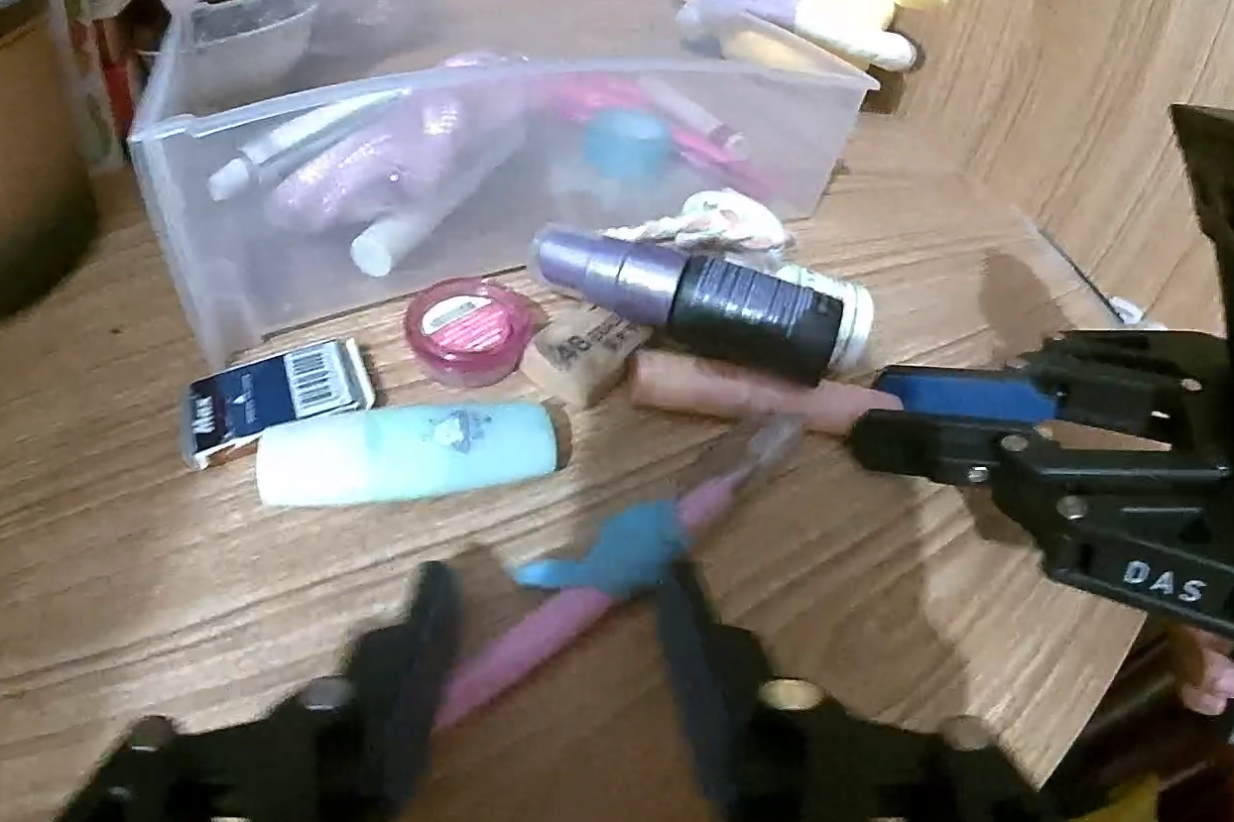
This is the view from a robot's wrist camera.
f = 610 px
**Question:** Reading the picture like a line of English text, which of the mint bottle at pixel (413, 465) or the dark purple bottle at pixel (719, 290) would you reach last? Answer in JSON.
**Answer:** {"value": "the dark purple bottle"}

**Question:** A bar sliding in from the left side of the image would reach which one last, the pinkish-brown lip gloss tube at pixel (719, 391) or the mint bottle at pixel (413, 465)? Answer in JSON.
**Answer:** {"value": "the pinkish-brown lip gloss tube"}

